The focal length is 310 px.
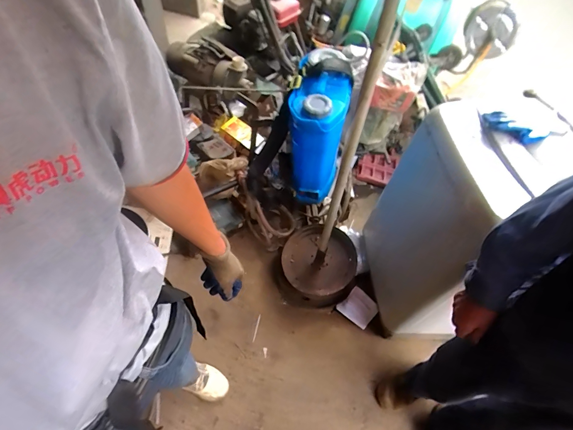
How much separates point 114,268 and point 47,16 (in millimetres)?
234

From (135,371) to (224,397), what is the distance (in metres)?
0.893

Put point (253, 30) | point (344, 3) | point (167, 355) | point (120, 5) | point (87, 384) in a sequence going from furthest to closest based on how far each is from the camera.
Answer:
point (344, 3) > point (253, 30) > point (167, 355) > point (87, 384) > point (120, 5)

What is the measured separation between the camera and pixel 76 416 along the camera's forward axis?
0.304 meters

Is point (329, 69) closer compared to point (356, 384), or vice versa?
point (329, 69)

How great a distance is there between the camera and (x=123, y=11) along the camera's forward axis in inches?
9.02

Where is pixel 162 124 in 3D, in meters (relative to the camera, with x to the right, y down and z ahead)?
(-0.122, -0.089, 0.309)

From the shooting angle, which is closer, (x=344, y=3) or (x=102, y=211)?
(x=102, y=211)

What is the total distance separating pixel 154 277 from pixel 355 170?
163.1cm

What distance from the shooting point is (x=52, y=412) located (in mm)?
284

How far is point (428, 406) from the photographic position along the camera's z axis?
1.162 m

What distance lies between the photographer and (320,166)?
1192mm

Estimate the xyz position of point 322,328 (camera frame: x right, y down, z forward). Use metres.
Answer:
(0.154, 0.484, 1.336)

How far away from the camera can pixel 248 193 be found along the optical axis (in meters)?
1.236

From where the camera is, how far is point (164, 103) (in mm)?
306

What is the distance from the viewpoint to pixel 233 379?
3.945ft

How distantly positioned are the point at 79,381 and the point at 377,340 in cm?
124.9

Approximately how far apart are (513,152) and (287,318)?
100.3cm

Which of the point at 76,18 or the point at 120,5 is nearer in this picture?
the point at 76,18

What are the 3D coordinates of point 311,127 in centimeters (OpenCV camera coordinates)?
(8.1, -28.6, 102.8)

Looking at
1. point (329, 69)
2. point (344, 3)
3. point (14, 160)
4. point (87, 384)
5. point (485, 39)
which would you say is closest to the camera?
point (14, 160)

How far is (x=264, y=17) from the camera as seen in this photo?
113.4 centimetres

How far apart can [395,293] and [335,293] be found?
24.0 centimetres
